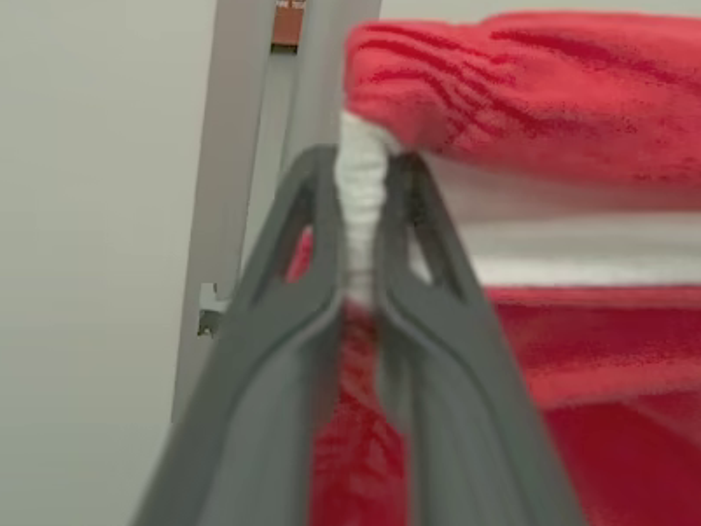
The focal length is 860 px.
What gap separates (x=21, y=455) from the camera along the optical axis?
500 mm

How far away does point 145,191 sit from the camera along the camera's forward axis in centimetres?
44.0

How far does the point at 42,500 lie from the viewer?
52.1 centimetres

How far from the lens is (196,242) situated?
0.465 meters

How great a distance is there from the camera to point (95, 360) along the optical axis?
48.2 cm

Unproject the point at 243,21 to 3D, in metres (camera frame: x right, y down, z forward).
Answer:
(-0.052, -0.120, 0.409)

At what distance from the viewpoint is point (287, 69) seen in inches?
16.92

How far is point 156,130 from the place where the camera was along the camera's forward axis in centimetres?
42.4

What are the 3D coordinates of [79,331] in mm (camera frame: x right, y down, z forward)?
(-147, 36, 470)

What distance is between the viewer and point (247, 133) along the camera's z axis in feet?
1.447

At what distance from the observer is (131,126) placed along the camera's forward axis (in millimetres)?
420
